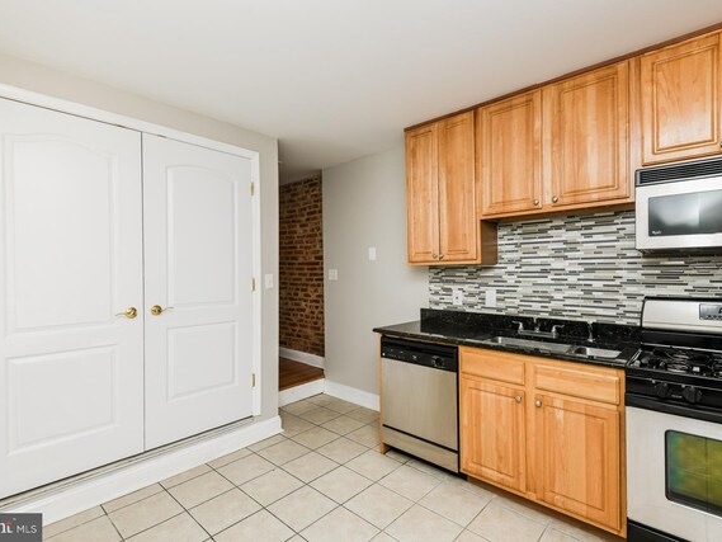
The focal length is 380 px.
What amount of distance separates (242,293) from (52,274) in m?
1.19

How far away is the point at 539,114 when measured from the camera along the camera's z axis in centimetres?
228

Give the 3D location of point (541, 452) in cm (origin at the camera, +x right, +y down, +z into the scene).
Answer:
(96, 96, 200)

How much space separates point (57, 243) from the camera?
2.10 metres

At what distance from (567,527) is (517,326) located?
1158 millimetres

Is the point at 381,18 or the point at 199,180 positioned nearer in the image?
the point at 381,18

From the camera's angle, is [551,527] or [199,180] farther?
[199,180]

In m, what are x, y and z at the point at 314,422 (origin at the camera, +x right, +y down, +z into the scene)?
(-0.42, 1.35, 3.37)

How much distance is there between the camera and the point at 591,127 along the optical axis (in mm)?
2092

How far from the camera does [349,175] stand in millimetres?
3892

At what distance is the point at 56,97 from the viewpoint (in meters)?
2.10

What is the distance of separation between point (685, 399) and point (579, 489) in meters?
0.69

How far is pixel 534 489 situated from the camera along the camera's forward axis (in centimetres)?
202

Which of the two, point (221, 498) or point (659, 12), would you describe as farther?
point (221, 498)

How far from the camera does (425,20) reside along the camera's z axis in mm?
1714

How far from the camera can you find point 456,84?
2296 mm

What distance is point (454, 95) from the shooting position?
244 centimetres

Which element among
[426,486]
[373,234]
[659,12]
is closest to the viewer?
[659,12]

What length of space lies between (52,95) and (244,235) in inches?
53.9

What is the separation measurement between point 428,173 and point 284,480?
7.73ft

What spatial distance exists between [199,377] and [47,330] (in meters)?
0.96

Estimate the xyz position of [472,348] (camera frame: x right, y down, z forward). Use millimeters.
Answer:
(671, 466, 2261)

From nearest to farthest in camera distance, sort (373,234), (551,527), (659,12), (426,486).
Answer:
(659,12)
(551,527)
(426,486)
(373,234)
